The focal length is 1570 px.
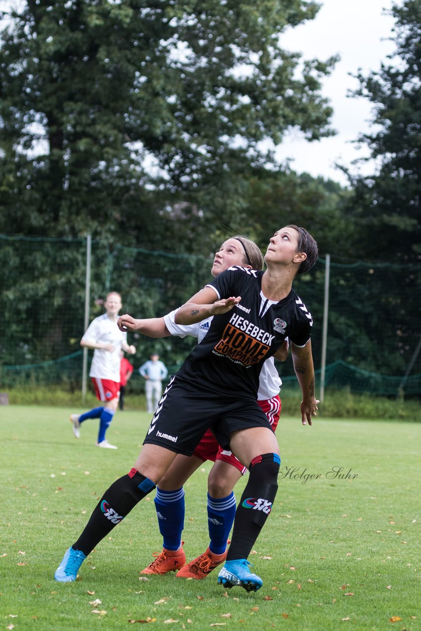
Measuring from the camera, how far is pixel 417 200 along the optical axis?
50719 millimetres

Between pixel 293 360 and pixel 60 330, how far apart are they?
31000mm

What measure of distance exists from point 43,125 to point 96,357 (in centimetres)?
2692

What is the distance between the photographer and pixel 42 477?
48.2 feet

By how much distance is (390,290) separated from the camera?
1713 inches

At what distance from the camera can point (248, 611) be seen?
680cm

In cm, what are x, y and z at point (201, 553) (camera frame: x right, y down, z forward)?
(-5, 142, 939)

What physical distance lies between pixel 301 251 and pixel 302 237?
0.29 feet

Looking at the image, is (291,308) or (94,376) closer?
(291,308)

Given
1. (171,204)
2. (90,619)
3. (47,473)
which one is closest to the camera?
(90,619)

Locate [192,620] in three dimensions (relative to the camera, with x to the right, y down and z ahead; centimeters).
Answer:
(-7, 125, 640)

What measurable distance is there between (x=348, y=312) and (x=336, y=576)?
34334 millimetres

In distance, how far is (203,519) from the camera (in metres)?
11.6

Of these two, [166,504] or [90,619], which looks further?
[166,504]

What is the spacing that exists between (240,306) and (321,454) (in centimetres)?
1315

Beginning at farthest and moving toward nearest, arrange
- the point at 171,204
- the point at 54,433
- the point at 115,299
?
1. the point at 171,204
2. the point at 54,433
3. the point at 115,299

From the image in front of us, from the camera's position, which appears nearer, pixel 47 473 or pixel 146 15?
pixel 47 473

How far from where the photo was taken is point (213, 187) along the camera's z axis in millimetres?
47281

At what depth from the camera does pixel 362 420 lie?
39.0m

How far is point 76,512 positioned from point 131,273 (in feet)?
97.3

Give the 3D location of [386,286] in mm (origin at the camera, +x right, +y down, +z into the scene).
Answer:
(4886, -802, 43594)

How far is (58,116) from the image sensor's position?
4406cm

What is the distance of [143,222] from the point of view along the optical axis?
47531mm
